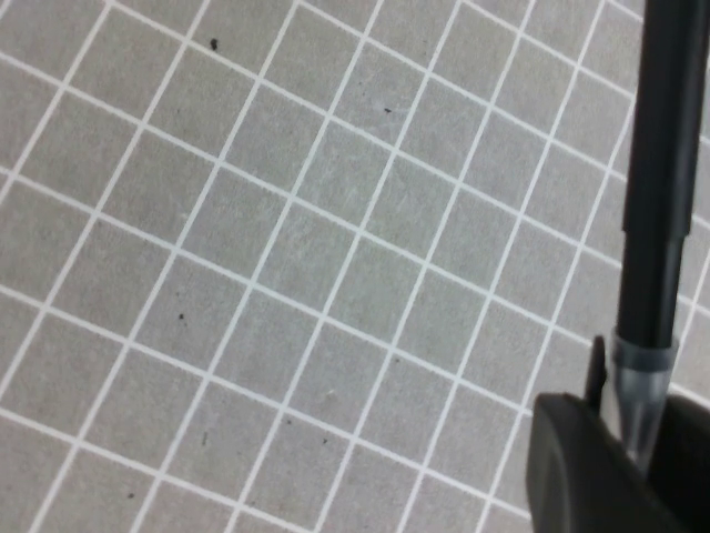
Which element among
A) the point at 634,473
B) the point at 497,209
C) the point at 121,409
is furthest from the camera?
the point at 497,209

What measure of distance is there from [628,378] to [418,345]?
0.241 meters

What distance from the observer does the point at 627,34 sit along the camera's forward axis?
1.307 ft

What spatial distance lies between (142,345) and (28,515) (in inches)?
3.24

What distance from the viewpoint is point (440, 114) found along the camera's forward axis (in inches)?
14.17

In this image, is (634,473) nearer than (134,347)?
Yes

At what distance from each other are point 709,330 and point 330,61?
258 mm

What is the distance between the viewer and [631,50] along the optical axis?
1.303ft

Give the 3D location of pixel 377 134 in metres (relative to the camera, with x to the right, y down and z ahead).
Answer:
(0.014, -0.073, 0.349)

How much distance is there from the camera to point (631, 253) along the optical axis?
0.302 ft

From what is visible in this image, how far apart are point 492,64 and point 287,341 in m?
0.190

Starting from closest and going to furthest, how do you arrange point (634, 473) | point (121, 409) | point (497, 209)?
point (634, 473), point (121, 409), point (497, 209)

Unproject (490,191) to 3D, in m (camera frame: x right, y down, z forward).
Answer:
(0.075, -0.045, 0.361)

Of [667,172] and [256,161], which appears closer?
[667,172]

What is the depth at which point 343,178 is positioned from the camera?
0.341 meters

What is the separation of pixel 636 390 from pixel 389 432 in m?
0.237

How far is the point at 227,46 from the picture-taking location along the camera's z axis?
1.102 ft

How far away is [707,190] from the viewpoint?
395 mm

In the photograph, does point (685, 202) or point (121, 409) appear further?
point (121, 409)

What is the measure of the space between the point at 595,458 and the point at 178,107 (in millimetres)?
284

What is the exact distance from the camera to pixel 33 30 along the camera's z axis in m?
0.313

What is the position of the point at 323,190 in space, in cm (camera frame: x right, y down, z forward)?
(-1.4, -4.3, 33.7)

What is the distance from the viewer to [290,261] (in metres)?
0.327
